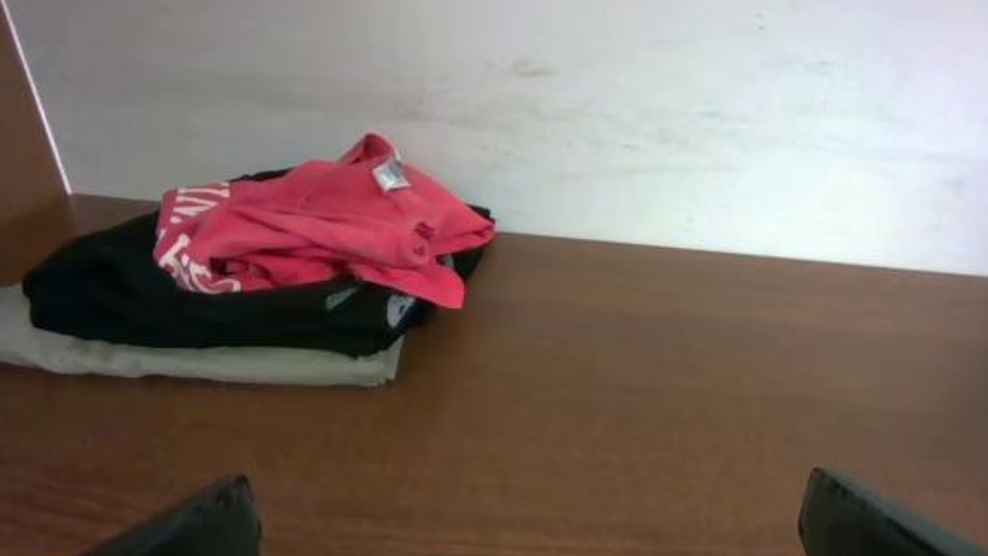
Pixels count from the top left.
Q: Compute the distance along the gripper's forward axis from the finger tips to the red garment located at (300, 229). Round it.
A: 31cm
Q: Measure the sideways offset of the red garment from the jaws. Round it.
A: left by 17cm
